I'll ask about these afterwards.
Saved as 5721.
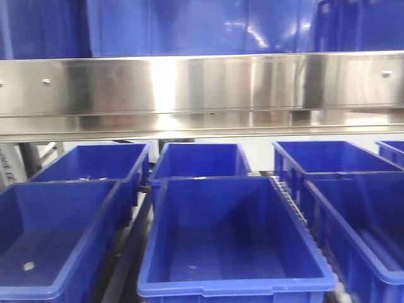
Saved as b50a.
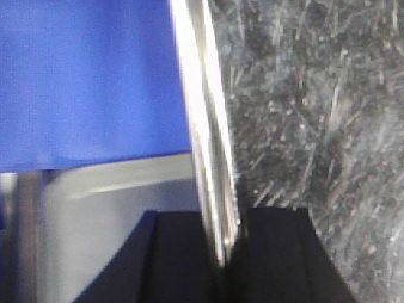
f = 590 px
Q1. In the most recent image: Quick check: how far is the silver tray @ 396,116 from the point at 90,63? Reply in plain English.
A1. Between the silver tray @ 396,116 and the point at 90,63, the distance is 236 mm.

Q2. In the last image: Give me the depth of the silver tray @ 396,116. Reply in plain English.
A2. Along the camera's viewing axis, the silver tray @ 396,116 is 147 mm out.

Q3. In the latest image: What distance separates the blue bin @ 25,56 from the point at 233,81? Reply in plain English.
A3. The blue bin @ 25,56 and the point at 233,81 are 226 mm apart.

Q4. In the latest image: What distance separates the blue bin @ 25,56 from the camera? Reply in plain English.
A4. The blue bin @ 25,56 is at a depth of 333 mm.

